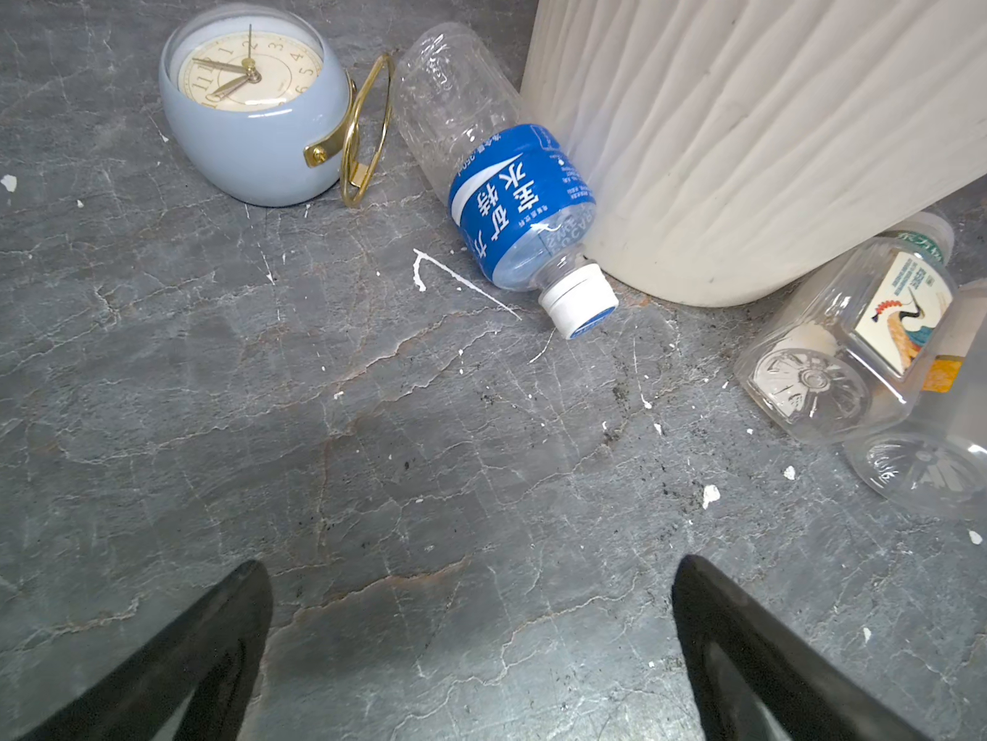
Q: Going straight to the blue-labelled bottle at 516,205 from the pale-blue clock at 260,108, does the wrist move toward the image's left or right side? Answer in JSON.
A: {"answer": "right"}
Q: Put a dot at the midpoint of the blue-labelled bottle at 516,205 and the pale-blue clock at 260,108: is the blue-labelled bottle at 516,205 to the dot's right or left? Answer in JSON.
A: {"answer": "right"}
